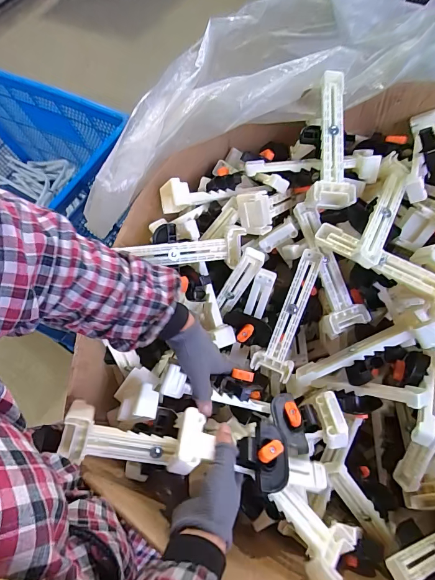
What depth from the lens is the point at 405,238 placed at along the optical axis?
0.52m

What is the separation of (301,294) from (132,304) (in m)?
0.26

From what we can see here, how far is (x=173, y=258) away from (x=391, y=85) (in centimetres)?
43.0

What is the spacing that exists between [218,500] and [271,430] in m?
0.14

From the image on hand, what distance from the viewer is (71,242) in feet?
1.08

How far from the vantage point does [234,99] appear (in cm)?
54.7

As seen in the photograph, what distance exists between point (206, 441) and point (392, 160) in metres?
0.49

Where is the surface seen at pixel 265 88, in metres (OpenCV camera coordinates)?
(0.073, -0.311, 0.540)

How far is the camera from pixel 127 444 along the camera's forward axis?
1.328ft

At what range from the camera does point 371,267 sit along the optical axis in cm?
47.6

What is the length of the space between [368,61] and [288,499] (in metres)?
0.65

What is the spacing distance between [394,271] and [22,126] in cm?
162.3

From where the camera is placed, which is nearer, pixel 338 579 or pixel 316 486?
pixel 338 579

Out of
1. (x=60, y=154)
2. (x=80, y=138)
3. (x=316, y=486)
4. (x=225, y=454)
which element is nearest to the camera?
(x=225, y=454)

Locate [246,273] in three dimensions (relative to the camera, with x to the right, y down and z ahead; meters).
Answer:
(0.042, -0.024, 0.513)

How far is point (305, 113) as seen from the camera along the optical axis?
21.85 inches

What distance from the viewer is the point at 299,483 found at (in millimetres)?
432

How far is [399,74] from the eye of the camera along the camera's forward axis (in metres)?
0.53

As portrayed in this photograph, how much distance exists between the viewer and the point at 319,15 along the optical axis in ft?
2.61

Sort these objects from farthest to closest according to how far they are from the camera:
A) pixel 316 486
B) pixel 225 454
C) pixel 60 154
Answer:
pixel 60 154 > pixel 316 486 > pixel 225 454

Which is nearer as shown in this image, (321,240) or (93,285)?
(93,285)

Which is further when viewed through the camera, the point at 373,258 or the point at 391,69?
the point at 391,69

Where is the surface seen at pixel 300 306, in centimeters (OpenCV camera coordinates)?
(12.4, 2.5, 52.4)
